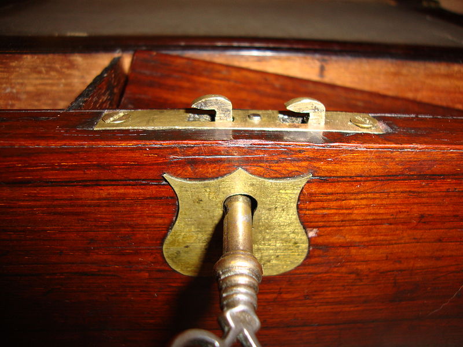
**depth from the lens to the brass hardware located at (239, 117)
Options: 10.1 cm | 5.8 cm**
10.1 cm

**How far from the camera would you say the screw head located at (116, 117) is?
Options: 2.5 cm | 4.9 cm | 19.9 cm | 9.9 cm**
9.9 cm

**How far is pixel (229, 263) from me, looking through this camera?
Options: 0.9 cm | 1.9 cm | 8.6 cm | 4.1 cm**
8.6 cm

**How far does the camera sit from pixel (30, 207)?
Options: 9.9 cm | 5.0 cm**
9.9 cm

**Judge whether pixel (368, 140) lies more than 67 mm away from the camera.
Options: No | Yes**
Yes

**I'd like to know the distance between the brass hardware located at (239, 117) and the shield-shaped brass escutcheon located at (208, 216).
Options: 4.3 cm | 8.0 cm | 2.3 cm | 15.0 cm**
2.3 cm

